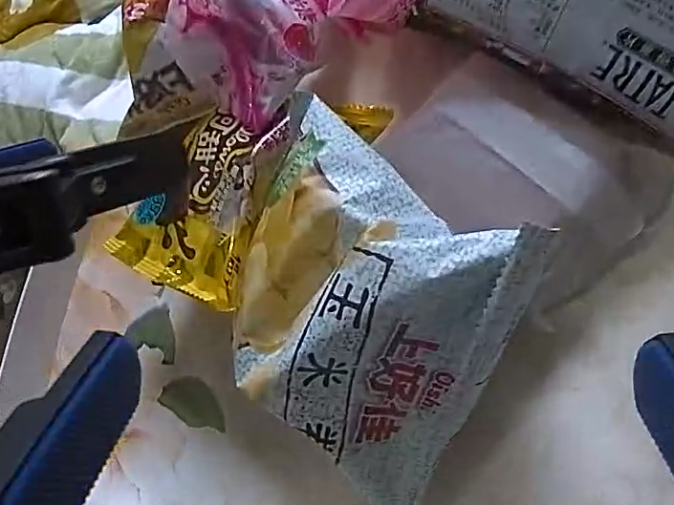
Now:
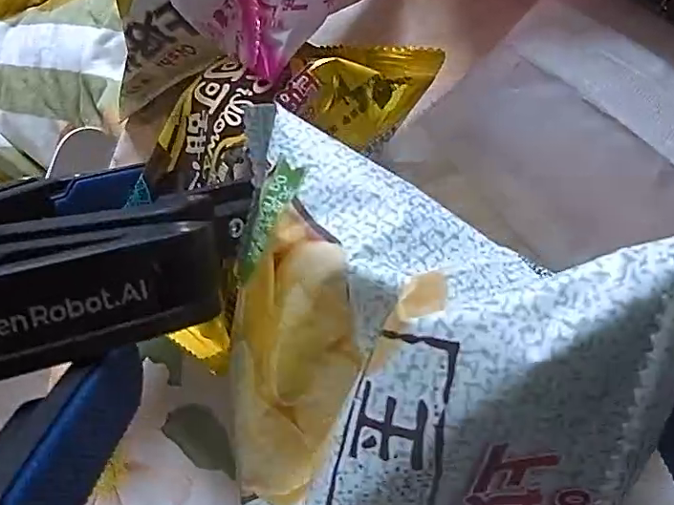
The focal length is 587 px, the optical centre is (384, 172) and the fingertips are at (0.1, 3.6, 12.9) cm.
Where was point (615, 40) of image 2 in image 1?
[502, 102]
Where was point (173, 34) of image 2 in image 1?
[173, 89]
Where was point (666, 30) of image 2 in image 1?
[539, 94]
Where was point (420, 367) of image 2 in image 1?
[369, 269]
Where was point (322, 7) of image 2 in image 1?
[295, 77]
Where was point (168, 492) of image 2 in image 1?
[164, 452]
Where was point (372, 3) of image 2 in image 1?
[329, 70]
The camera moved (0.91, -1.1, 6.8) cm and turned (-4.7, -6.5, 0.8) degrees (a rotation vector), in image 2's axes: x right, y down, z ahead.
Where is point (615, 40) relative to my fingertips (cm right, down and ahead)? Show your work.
Match in image 1: (502, 102)
Lens distortion: too large to triangulate
Depth ≈ 13.6 cm
Right of the camera ≈ 5.8 cm
Down from the camera ≈ -3.3 cm
Offset = (right, down, depth) - fingertips = (5.8, -3.3, 13.6) - (0.1, 3.6, 12.9) = (5.7, -6.9, 0.7) cm
Would closing now pinch that exact spot? no
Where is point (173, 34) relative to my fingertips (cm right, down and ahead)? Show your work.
Match in image 1: (173, 89)
Lens distortion: large, but it has little effect on this depth
Corrected for the turn = (173, 89) rotated by (4.7, 6.5, -0.8) degrees = (242, 45)
Shift in x = 242 - 173 = 69 px
Pixels from centre = 242 - 384 = -142 px
Depth = (focal length · move right - pixels from centre · move ahead) / shift = (587 · 0.91 - (-142) · 6.8) / 69 = (534.17 - (-965.6)) / 69 = 1499.77 / 69 = 21.7 cm
Right of the camera ≈ -8.3 cm
Down from the camera ≈ -5.4 cm
Offset = (right, down, depth) - fingertips = (-8.3, -5.4, 21.7) - (0.1, 3.6, 12.9) = (-8.4, -9.0, 8.8) cm
Would closing now pinch that exact spot? no
